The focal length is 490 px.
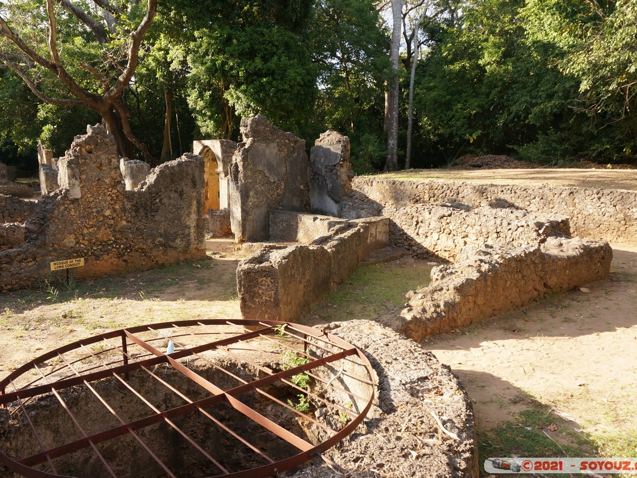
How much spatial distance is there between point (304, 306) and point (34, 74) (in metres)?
17.1

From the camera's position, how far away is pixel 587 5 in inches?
532

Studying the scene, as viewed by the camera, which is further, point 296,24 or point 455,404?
point 296,24

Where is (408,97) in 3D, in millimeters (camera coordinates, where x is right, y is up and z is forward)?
(4423, 6965, 24391)

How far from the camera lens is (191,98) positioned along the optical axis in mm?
18439

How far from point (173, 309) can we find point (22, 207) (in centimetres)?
860

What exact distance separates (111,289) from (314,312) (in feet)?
11.3

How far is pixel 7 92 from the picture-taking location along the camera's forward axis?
67.0 feet

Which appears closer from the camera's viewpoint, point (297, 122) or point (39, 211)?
point (39, 211)

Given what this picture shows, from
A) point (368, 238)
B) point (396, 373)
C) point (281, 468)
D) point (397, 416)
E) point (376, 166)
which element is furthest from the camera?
point (376, 166)

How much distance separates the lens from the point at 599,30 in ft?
43.3

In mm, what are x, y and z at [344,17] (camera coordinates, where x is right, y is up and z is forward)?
(1138, 9837, 22027)

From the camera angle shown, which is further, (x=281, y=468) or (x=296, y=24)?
(x=296, y=24)

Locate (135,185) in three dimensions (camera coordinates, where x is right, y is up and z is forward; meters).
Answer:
(-5.76, 1.68, 15.43)

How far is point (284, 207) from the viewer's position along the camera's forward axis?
12.5 m

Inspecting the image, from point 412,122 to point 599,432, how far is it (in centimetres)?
2245

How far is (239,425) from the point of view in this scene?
4599mm

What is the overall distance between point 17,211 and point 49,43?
5.80m

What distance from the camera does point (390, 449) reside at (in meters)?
2.58

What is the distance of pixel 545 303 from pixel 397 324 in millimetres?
2369

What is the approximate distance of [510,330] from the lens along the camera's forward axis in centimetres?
576

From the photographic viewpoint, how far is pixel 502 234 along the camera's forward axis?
8.63 m

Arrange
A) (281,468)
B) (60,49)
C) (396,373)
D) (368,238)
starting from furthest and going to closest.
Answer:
(60,49)
(368,238)
(396,373)
(281,468)
